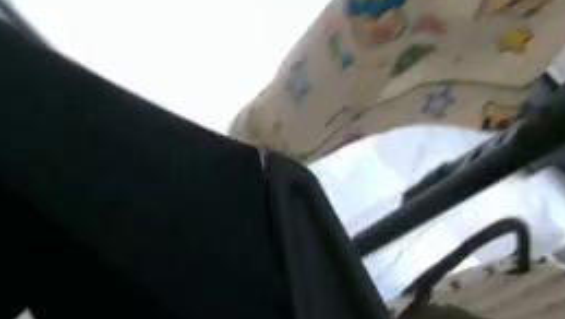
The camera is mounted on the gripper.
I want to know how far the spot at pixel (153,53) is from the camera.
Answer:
100.2 cm.
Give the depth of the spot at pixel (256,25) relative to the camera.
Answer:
108.9 cm.
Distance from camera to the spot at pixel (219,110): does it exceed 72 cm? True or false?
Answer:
True.
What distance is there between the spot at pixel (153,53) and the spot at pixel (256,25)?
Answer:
17.5 cm.
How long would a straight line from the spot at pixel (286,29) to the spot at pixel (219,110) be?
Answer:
19.1 cm.
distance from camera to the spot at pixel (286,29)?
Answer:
111.0 cm.
